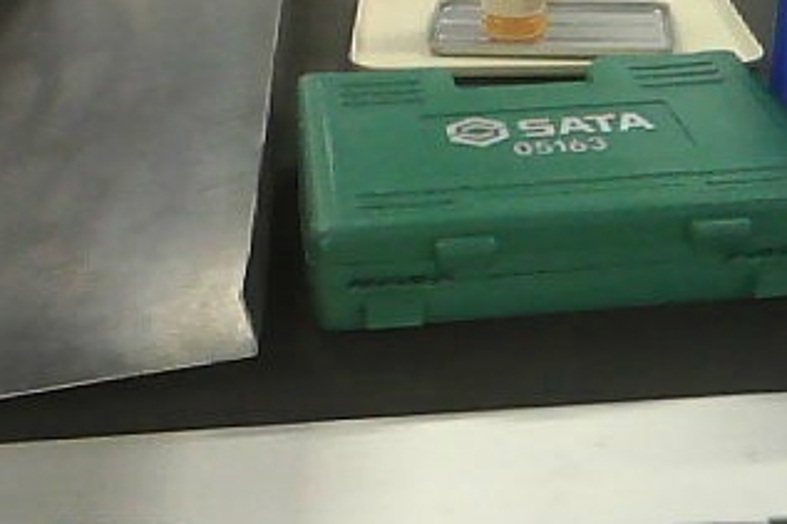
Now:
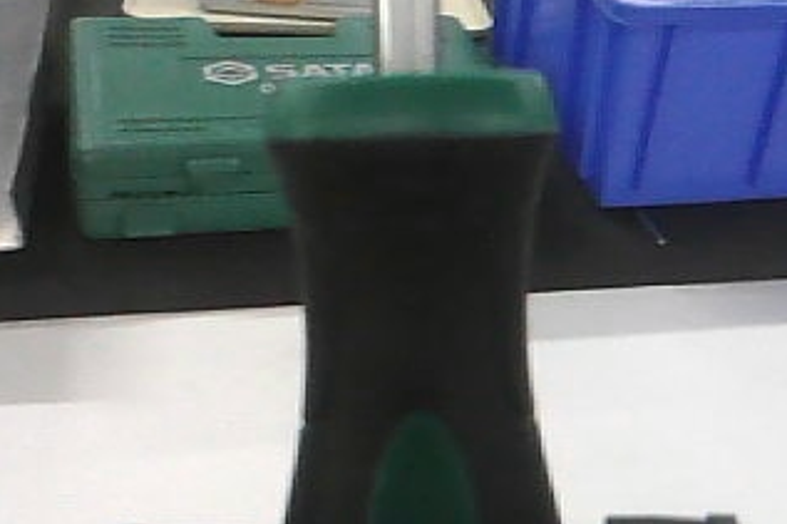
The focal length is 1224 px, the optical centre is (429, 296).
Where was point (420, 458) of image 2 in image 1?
moved
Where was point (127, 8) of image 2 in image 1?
[355, 57]
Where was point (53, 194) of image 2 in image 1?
[286, 281]
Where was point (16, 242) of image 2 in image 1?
[248, 348]
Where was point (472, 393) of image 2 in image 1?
moved
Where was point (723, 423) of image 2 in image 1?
out of view
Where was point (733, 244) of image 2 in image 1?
out of view
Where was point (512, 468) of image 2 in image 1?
moved
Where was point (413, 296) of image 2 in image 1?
moved
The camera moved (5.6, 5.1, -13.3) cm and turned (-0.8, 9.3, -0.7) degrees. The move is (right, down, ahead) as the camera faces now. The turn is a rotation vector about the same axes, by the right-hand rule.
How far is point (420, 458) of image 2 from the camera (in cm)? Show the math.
Same point in image 1: it moved, so can't triangulate
Depth ≈ 10.0 cm
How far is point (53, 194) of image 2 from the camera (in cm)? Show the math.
Same point in image 1: (286, 281)
Lens distortion: small
Without the rotation = (286, 281) rotated by (0.8, -9.3, 0.7) degrees = (79, 260)
Shift in y = 260 - 194 = 66 px
Pixels from centre = 260 - 296 = -36 px
Depth = (focal length · move down - pixels from centre · move ahead) / shift = (1224 · 5.1 - (-36) · (-13.3)) / 66 = (6242.4 - 478.8) / 66 = 5763.6 / 66 = 87.3 cm
